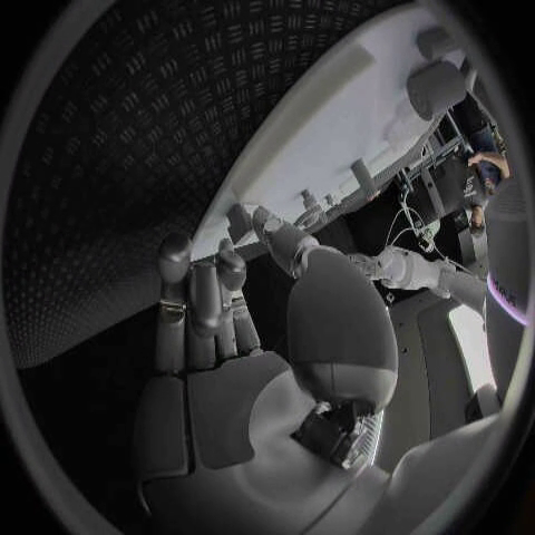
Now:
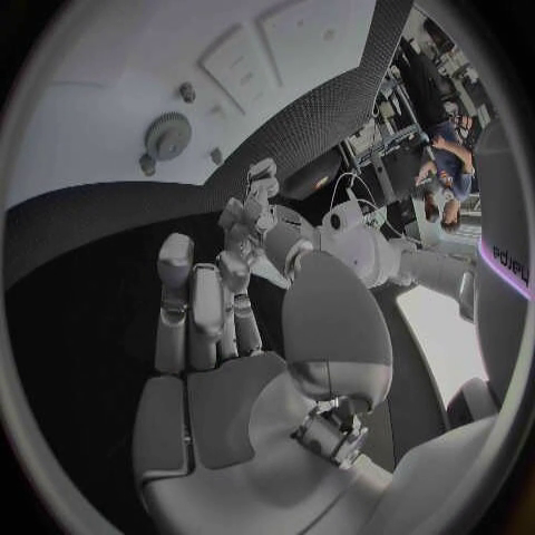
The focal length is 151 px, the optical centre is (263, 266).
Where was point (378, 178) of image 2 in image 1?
[428, 194]
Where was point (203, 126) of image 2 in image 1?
[324, 205]
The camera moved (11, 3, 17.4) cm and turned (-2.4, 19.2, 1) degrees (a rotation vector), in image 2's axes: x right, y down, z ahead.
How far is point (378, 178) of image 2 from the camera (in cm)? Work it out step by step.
Same point in image 1: (428, 194)
Lens distortion: too large to triangulate
Estimated depth: about 91.0 cm
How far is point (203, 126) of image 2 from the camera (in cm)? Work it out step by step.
Same point in image 1: (324, 205)
Lens distortion: too large to triangulate
Estimated depth: about 16.7 cm
